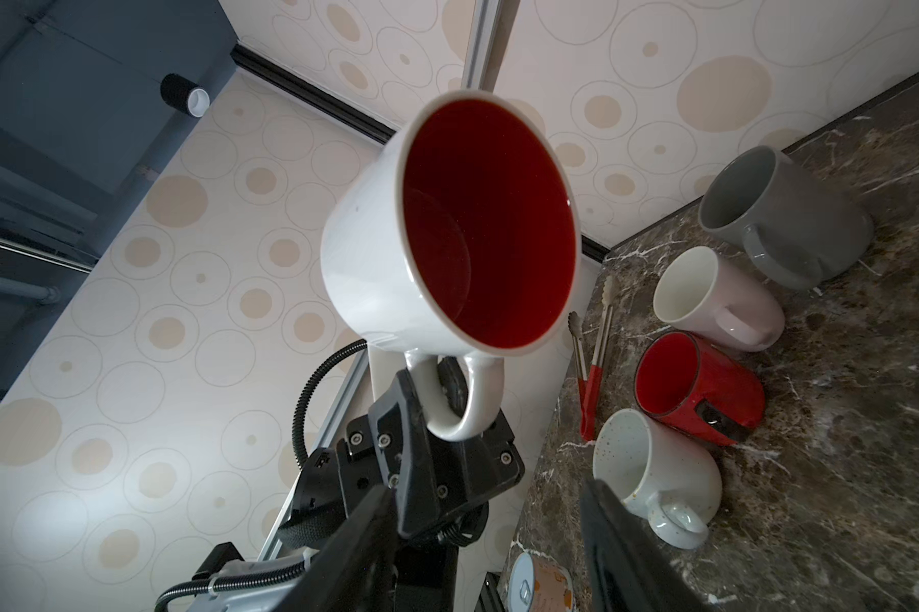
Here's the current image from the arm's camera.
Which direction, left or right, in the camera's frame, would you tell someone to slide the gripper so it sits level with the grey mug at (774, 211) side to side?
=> right
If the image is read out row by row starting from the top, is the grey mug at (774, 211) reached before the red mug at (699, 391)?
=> yes
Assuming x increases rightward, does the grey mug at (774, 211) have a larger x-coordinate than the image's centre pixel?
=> yes
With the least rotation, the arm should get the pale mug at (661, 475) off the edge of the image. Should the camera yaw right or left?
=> left
